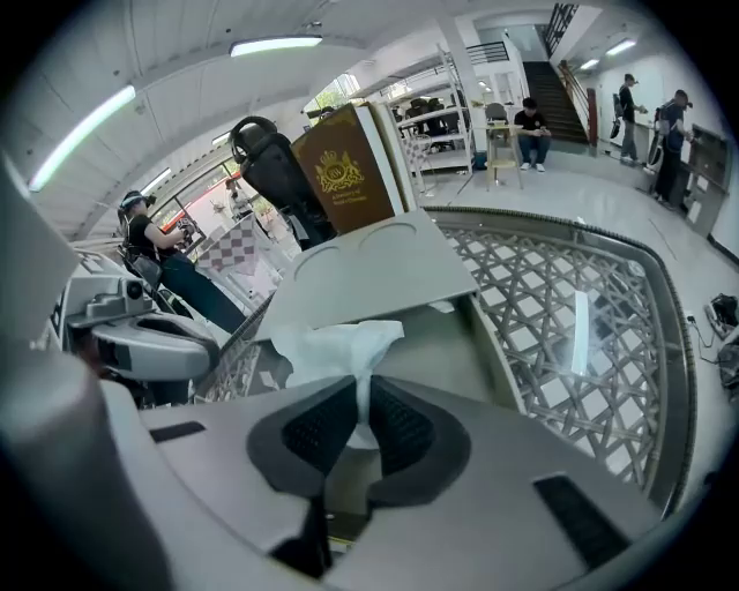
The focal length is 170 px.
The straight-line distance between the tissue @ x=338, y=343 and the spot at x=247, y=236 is 150.9 cm.
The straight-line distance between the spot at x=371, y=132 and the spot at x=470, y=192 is 215.1 cm.
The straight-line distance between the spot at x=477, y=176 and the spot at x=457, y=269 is 290.2 cm.
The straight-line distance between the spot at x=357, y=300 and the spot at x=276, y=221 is 541.1 cm.
